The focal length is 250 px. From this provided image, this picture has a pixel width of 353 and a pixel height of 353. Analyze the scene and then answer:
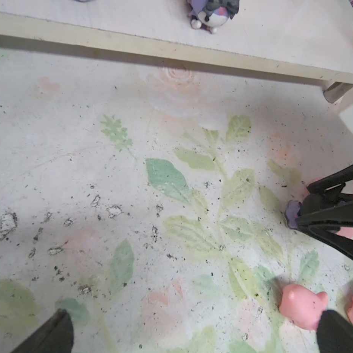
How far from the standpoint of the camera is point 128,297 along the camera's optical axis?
0.617ft

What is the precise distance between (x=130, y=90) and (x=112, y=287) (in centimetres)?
17.0

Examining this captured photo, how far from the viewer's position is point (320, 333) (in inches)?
3.54

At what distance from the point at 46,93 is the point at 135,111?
2.94 inches

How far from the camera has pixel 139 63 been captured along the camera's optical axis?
277 mm

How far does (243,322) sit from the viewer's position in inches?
8.29

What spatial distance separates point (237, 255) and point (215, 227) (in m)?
0.03

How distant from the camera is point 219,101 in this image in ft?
0.99

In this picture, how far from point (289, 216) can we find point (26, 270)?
0.24 meters

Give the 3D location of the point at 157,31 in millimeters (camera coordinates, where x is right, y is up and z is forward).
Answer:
(-15, 109, 208)

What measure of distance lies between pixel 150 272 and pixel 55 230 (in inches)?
2.94

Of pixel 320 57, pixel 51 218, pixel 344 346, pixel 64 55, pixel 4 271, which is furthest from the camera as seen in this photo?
pixel 320 57

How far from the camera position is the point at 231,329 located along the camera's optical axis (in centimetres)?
20.5

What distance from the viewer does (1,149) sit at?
0.20 meters

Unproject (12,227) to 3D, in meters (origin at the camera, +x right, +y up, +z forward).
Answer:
(-0.109, -0.032, 0.180)

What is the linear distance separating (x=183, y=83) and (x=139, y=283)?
0.20 metres

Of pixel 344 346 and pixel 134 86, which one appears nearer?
pixel 344 346

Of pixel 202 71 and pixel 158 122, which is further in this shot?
pixel 202 71

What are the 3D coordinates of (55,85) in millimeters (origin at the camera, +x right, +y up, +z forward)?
(-103, 73, 232)

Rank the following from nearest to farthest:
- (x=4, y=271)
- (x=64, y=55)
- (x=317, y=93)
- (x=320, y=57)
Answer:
(x=4, y=271)
(x=64, y=55)
(x=320, y=57)
(x=317, y=93)

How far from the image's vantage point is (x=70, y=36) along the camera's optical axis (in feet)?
0.61

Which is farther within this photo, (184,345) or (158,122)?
(158,122)

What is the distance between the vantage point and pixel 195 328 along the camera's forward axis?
19.5 centimetres
